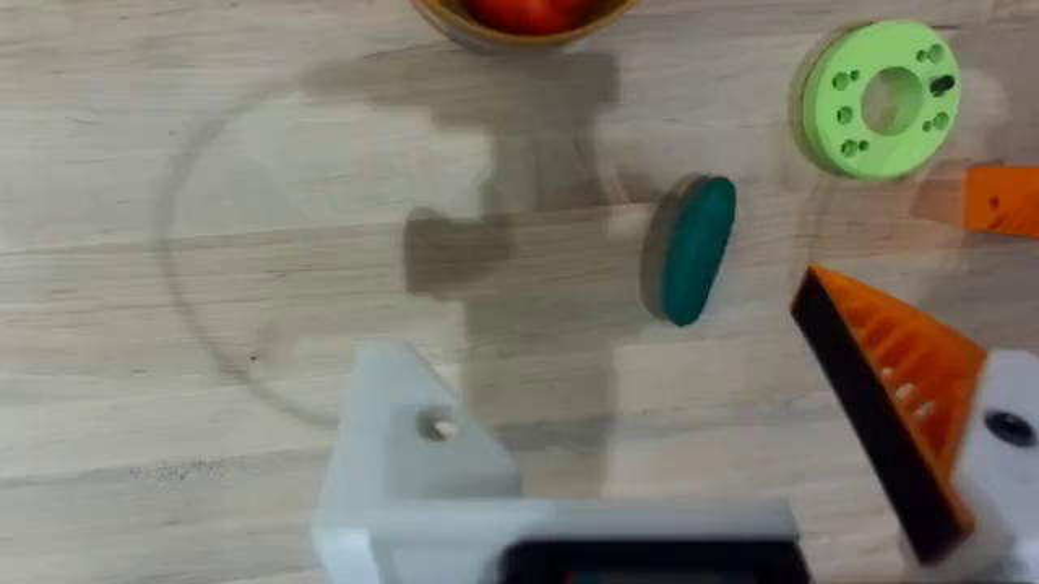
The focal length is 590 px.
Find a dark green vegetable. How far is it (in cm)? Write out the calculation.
Location: (697, 249)
Endpoints: (673, 322), (718, 178)
Size in the image = sqrt((718 - 673)**2 + (322 - 178)**2) = 151 px
True size ~ 8.9 cm
Depth = focal length * true size / size in the image = 590 * 8.9 / 151 = 34.8 cm
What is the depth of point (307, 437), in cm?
36.0
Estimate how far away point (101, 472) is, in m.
0.350
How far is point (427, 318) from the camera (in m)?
0.361
